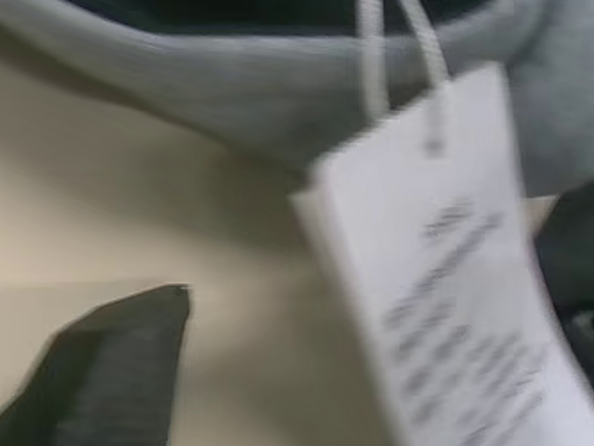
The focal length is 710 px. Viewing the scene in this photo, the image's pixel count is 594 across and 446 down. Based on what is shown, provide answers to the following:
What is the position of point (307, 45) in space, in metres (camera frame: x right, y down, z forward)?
(0.002, -0.024, 0.096)

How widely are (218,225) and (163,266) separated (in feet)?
0.04

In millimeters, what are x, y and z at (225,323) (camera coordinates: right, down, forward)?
(-11, 15, 107)

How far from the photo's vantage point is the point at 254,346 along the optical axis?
108 mm

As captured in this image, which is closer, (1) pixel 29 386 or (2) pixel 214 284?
(1) pixel 29 386

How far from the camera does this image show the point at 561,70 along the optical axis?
0.11 meters

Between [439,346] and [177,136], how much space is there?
0.05 metres

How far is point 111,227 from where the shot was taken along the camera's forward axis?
0.10 m

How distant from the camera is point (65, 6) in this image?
0.10 metres

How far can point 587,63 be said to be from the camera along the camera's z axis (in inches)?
4.42

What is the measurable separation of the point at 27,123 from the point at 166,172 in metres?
0.02

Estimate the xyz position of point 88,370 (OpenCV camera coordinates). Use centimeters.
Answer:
(-2.1, 1.5, 7.1)

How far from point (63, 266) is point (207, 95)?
0.03 metres

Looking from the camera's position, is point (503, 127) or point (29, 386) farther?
point (503, 127)

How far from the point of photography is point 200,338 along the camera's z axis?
0.10 metres

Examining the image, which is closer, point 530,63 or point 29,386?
point 29,386

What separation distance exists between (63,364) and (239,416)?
0.04 metres

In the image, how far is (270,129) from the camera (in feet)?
0.36

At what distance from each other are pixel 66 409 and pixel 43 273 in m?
0.04

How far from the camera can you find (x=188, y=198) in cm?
11.1

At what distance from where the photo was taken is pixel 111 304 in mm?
90
